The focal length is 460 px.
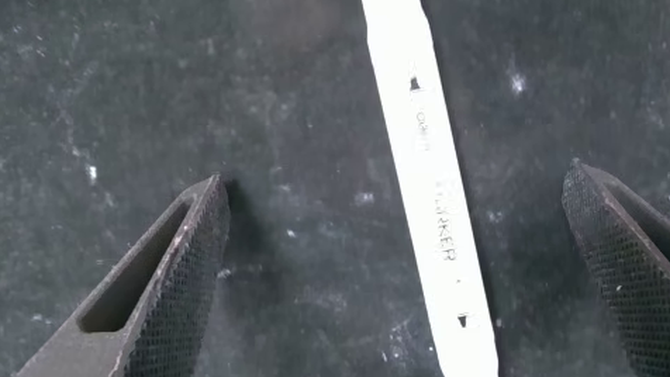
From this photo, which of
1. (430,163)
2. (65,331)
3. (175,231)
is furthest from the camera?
(430,163)

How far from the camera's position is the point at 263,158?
0.128 metres

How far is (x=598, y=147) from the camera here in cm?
12.5

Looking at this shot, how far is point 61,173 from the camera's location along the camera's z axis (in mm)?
130

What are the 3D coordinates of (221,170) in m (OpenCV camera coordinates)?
(-0.031, -0.005, 0.129)

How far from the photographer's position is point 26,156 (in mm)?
130

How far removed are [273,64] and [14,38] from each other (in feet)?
0.230

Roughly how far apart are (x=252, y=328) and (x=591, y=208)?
0.316 feet

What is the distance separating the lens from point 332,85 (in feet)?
0.414

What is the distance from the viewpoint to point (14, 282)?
132mm

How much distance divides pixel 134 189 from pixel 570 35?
12.8 cm

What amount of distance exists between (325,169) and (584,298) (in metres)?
0.084

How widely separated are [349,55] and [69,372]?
0.314ft

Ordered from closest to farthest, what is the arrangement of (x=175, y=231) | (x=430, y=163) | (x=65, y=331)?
(x=65, y=331)
(x=175, y=231)
(x=430, y=163)

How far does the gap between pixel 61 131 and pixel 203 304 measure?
0.222ft

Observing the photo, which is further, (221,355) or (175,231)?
(221,355)

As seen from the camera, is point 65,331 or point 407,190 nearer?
point 65,331

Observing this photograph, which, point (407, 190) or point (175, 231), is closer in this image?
point (175, 231)

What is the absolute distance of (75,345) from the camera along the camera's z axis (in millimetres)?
73

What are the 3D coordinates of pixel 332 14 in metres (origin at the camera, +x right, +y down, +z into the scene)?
(0.000, -0.047, 0.125)

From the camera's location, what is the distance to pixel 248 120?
128mm

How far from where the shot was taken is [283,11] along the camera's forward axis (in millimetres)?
125

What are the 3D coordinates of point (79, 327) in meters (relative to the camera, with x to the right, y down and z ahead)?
(-0.042, 0.023, 0.077)
